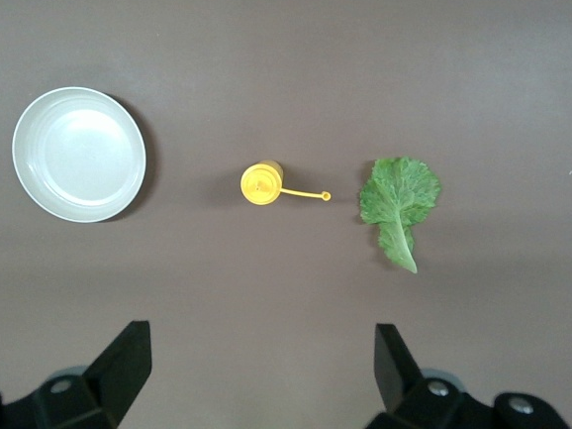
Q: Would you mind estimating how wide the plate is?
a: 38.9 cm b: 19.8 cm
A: b
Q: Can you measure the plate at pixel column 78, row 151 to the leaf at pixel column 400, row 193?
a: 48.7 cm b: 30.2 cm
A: a
